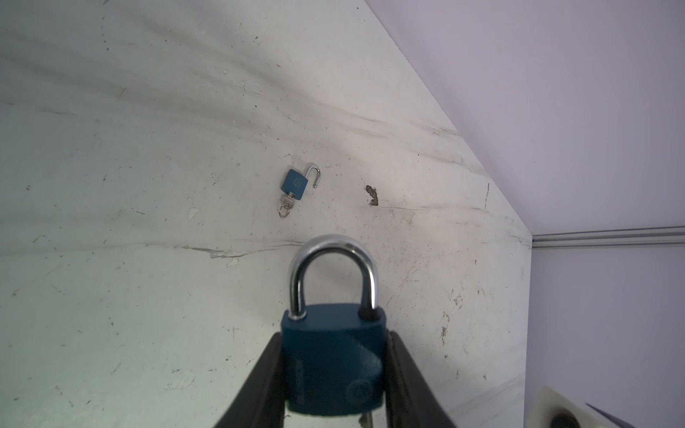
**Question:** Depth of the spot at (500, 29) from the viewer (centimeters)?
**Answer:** The depth of the spot at (500, 29) is 38.3 cm.

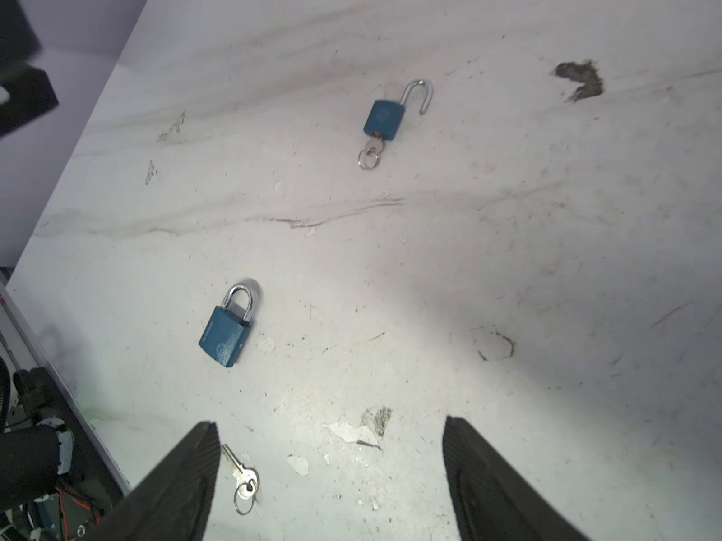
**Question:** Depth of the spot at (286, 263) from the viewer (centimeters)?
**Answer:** The depth of the spot at (286, 263) is 24.9 cm.

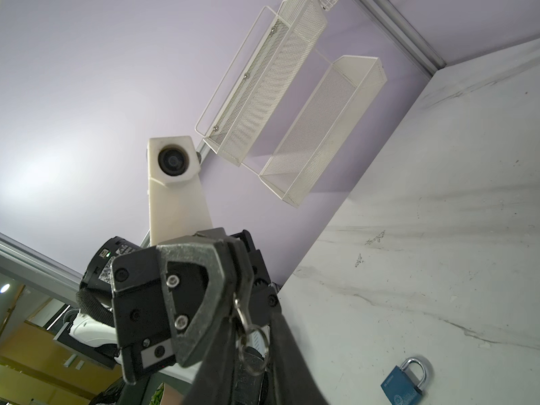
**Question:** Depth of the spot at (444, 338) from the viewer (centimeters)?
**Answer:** The depth of the spot at (444, 338) is 31.0 cm.

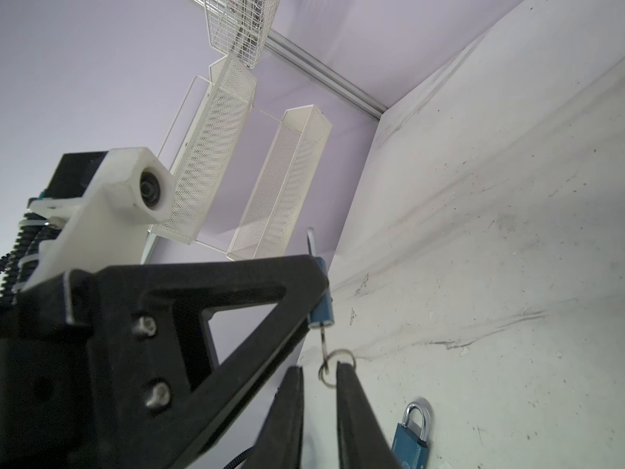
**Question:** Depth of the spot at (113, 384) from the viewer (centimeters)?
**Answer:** The depth of the spot at (113, 384) is 7.9 cm.

